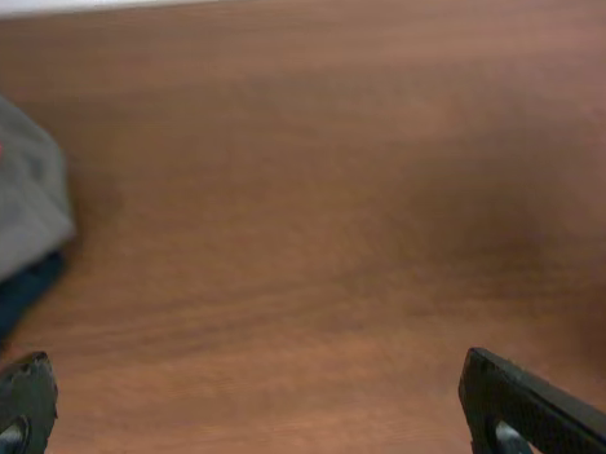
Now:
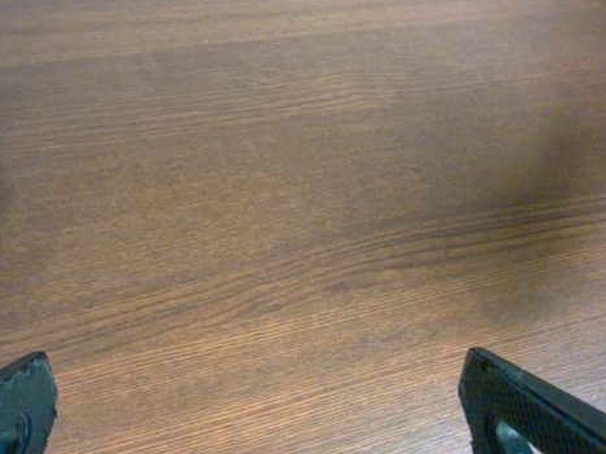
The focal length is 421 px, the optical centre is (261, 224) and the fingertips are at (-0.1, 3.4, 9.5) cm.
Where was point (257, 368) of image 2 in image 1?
[334, 382]
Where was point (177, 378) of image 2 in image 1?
[259, 382]
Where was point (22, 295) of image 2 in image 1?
[126, 292]
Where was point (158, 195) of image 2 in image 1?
[247, 211]
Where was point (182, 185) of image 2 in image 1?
[269, 202]
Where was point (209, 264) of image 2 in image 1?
[288, 278]
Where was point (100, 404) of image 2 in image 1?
[188, 398]
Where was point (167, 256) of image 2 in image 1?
[250, 268]
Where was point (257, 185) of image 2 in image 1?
[338, 206]
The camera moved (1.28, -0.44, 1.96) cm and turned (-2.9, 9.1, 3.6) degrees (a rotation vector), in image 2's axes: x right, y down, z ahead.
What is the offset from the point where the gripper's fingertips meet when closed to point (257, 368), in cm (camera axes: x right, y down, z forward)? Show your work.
In image 1: (334, 382)
Lens distortion: small
With the camera's turn undone = (334, 382) rotated by (2.9, -9.1, -3.6) degrees = (275, 353)
Shift in x = 275 − 257 = 18 px
Pixels from centre = 275 − 261 = 14 px
Depth = (focal length × move right − pixels from centre × move ahead) / shift = (421 × 1.28 − 14 × 1.96) / 18 = (538.88 − 27.44) / 18 = 511.44 / 18 = 28.4 cm
Right of the camera = (x − centre x) × depth / focal length = (257 − 261) × 28.4 / 421 = -0.3 cm
Down from the camera = (y − centre y) × depth / focal length = (368 − 224) × 28.4 / 421 = 9.7 cm
Offset = (right, down, depth) − fingertips = (-0.3, 9.7, 28.4) − (-0.1, 3.4, 9.5) = (-0.2, 6.3, 18.9) cm
If I closed now, would that point be between the fingertips? no
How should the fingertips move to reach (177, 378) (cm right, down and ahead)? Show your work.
In image 1: (259, 382)
Lens distortion: small
With the camera's turn undone = (259, 382) rotated by (2.9, -9.1, -3.6) degrees = (201, 362)
Shift in x = 201 − 177 = 24 px
Pixels from centre = 201 − 261 = -60 px
Depth = (focal length × move right − pixels from centre × move ahead) / shift = (421 × 1.28 − (-60) × 1.96) / 24 = (538.88 − (-117.6)) / 24 = 656.48 / 24 = 27.4 cm
Right of the camera = (x − centre x) × depth / focal length = (177 − 261) × 27.4 / 421 = -5.5 cm
Down from the camera = (y − centre y) × depth / focal length = (378 − 224) × 27.4 / 421 = 10.0 cm
Offset = (right, down, depth) − fingertips = (-5.5, 10.0, 27.4) − (-0.1, 3.4, 9.5) = (-5.4, 6.6, 17.9) cm
If I closed now, would that point be between the fingertips? no
